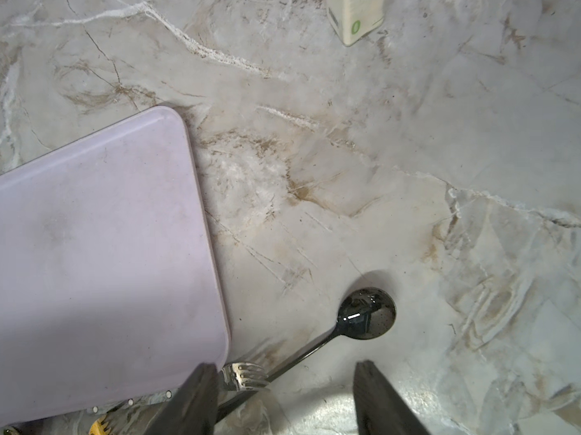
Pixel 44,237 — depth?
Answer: 32.8 cm.
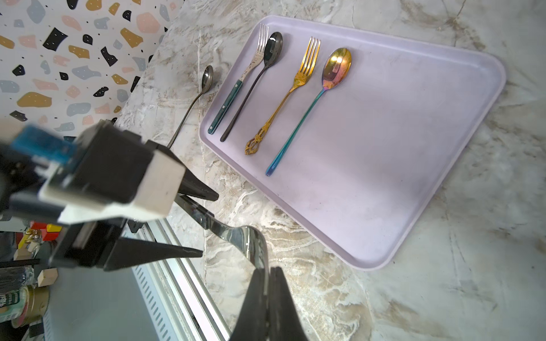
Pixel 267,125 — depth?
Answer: 33.0 cm.
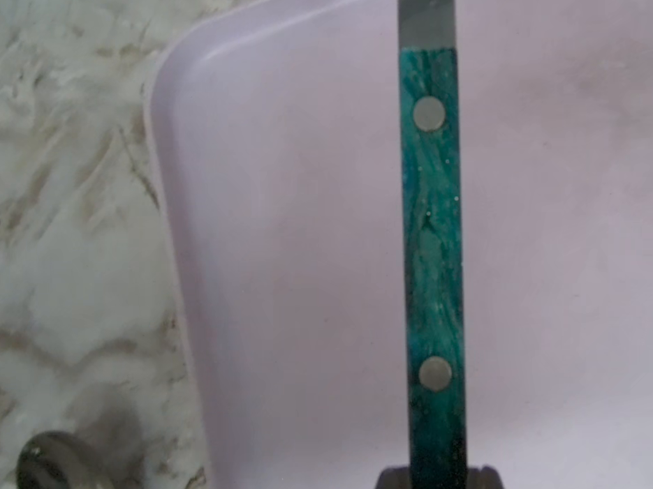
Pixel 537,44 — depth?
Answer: 16.5 cm.
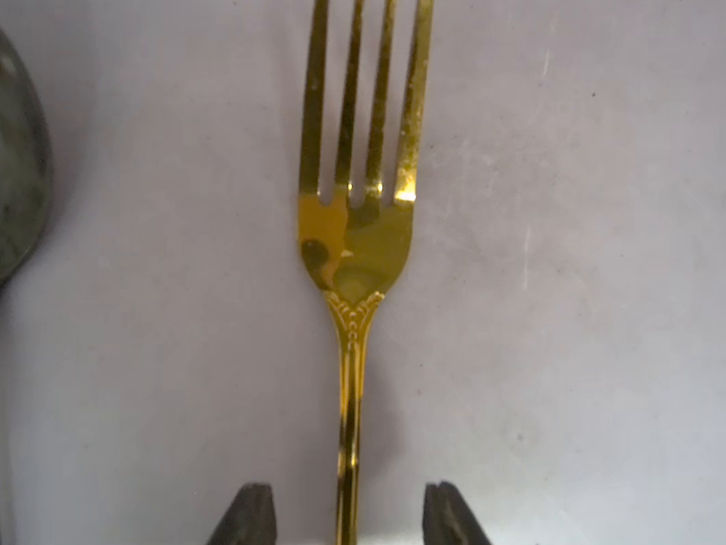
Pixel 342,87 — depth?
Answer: 10.0 cm.
